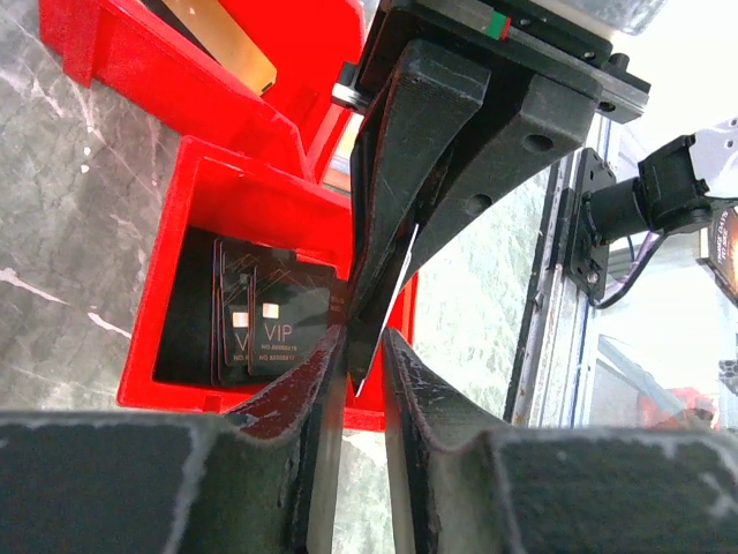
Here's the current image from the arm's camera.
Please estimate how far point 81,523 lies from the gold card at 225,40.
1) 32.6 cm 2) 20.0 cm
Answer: 1) 32.6 cm
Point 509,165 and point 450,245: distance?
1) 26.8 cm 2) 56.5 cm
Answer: 1) 26.8 cm
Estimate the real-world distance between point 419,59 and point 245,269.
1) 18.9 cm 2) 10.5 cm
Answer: 1) 18.9 cm
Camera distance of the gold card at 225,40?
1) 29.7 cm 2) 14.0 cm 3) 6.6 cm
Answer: 1) 29.7 cm
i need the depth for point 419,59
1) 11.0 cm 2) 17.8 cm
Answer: 1) 11.0 cm
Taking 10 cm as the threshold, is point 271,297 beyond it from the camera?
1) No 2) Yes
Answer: 2) Yes
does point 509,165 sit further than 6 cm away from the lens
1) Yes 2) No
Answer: 1) Yes
